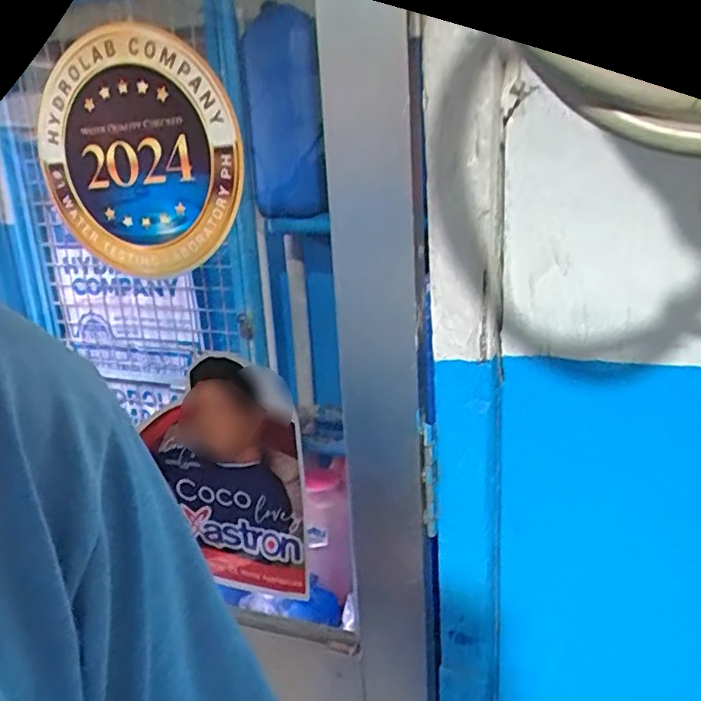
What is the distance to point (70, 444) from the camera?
0.625 feet

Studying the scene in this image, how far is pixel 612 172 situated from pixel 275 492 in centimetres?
28.5

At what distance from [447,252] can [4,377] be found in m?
0.213

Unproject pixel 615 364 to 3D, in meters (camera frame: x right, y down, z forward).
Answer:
(0.138, 0.007, 0.313)

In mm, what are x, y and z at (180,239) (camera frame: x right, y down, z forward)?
(-108, -71, 382)

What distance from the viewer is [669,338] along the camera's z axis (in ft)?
0.979

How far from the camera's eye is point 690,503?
1.058 feet

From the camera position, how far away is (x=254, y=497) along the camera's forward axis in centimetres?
42.1

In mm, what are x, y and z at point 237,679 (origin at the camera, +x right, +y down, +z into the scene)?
(-49, 144, 262)

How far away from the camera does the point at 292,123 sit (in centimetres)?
118.7

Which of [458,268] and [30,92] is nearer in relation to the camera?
[458,268]

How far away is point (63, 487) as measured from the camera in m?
0.184

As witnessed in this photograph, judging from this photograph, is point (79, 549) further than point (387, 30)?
No

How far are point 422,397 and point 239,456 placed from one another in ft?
0.483

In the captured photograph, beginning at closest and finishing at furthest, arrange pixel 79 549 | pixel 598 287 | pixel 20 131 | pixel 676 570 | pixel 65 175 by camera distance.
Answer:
1. pixel 79 549
2. pixel 598 287
3. pixel 676 570
4. pixel 65 175
5. pixel 20 131

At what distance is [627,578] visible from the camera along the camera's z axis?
0.353 m

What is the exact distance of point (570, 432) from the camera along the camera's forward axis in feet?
1.102

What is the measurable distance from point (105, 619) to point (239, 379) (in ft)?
0.737

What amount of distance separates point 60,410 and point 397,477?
231mm

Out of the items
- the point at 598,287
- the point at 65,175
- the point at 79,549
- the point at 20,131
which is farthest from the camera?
the point at 20,131

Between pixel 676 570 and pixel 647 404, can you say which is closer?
pixel 647 404

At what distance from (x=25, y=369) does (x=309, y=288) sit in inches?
48.13

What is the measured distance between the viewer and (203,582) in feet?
0.842
